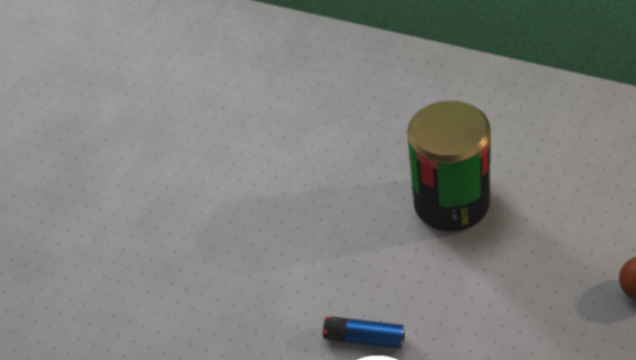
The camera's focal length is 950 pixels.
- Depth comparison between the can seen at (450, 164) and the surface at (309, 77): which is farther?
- The surface at (309, 77), I'd say.
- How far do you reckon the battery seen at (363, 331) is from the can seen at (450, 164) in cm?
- Approximately 16.4 cm.
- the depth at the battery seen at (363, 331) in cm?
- I'd estimate 82.2 cm.
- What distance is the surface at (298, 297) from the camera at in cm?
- Its depth is about 87.7 cm.
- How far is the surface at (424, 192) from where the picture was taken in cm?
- 86.7 cm, roughly.
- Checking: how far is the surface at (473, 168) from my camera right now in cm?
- Somewhere near 83.4 cm.
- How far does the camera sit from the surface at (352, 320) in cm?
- About 83.0 cm from the camera.
